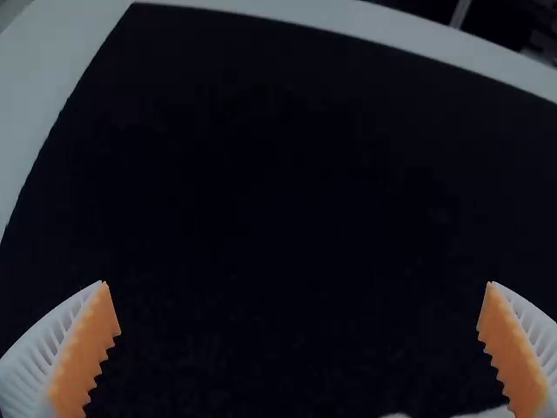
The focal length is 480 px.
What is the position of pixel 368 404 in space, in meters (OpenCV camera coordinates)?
(0.047, 0.134, 0.319)

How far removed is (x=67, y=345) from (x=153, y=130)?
0.407 metres

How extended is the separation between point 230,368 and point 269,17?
63.8cm

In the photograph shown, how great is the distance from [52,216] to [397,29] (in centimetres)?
78.6

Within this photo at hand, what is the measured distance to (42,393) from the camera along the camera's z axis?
0.074 metres

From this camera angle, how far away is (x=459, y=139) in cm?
62.4

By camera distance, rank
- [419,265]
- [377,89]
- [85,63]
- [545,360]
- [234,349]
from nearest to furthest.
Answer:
[545,360], [234,349], [419,265], [85,63], [377,89]

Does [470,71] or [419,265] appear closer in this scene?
[419,265]

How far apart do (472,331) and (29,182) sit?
1.388 ft

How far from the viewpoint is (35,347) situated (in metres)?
0.082

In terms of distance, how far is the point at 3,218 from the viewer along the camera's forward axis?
337mm

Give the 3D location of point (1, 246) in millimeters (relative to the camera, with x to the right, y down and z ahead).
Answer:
(-248, 23, 317)

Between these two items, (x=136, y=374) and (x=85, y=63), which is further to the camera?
(x=85, y=63)

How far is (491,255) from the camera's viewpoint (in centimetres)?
46.8

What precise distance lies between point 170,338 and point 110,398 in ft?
0.216

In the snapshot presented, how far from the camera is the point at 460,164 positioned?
57.6 centimetres

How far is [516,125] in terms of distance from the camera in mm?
731

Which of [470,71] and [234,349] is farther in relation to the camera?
[470,71]

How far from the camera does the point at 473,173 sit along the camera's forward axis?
57.0 centimetres

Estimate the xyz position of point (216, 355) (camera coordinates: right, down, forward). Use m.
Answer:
(-0.061, 0.096, 0.317)

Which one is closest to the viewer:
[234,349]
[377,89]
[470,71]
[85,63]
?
[234,349]

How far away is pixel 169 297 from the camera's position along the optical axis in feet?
1.112

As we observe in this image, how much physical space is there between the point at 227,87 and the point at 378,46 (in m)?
0.357
